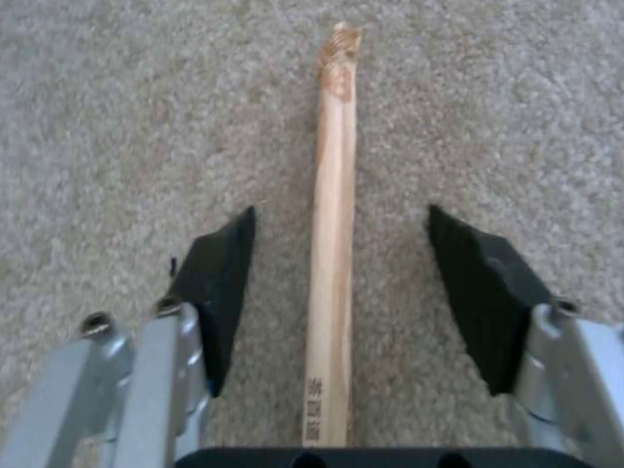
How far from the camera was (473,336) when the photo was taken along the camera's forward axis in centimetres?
9.4

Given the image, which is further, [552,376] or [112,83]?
[112,83]

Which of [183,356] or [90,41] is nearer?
[183,356]

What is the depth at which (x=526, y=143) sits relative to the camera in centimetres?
13.5

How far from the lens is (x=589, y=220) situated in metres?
0.124

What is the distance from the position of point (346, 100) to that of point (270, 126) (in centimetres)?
3.5

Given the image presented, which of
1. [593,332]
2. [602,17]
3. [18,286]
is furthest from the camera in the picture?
[602,17]

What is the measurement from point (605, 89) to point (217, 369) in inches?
6.96

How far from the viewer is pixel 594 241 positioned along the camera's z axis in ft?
0.396

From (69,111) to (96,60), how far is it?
24 mm

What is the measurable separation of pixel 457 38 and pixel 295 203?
99 millimetres

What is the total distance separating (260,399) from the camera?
10.9cm

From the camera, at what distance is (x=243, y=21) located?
16.4cm

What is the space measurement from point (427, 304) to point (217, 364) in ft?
0.242

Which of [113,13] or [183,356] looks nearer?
[183,356]

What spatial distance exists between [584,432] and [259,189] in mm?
111

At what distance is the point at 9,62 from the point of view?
162 millimetres

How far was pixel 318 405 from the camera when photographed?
0.098m

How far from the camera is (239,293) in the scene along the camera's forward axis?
0.103 m

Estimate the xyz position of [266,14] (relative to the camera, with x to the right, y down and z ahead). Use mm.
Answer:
(-23, -82, 165)

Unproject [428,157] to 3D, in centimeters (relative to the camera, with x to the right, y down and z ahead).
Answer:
(4.8, -2.4, 13.5)

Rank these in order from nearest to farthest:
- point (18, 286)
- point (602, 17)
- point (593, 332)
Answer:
point (593, 332)
point (18, 286)
point (602, 17)

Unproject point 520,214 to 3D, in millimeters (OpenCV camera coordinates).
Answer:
(80, -6, 126)
